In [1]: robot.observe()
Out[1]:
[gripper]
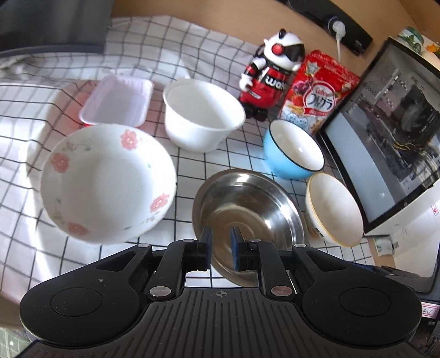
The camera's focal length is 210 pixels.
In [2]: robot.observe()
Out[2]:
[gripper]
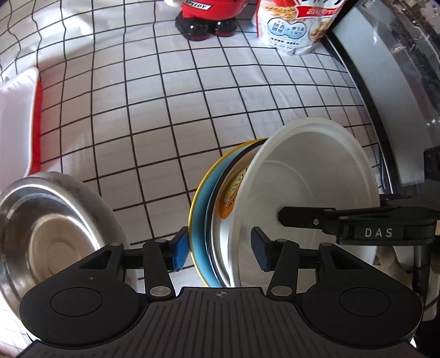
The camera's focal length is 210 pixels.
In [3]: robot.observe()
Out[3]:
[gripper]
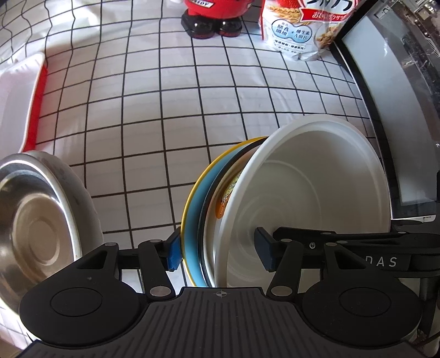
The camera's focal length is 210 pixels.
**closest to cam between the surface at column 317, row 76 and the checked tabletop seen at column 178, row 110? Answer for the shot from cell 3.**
the checked tabletop seen at column 178, row 110

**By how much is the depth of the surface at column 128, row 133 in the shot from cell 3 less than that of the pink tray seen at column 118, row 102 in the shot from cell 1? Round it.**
15 cm

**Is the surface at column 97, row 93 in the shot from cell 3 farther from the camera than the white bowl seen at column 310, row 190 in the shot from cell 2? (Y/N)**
Y

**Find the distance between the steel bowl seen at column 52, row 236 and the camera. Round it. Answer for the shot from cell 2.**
17 cm

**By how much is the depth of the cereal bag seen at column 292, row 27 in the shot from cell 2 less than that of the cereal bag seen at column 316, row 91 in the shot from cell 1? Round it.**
22 cm

